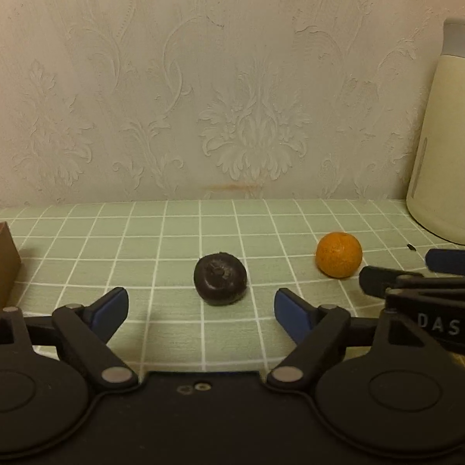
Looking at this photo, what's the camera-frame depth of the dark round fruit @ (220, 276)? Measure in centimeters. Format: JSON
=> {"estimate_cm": 20.0}
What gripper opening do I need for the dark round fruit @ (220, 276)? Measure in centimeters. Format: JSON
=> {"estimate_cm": 3.8}
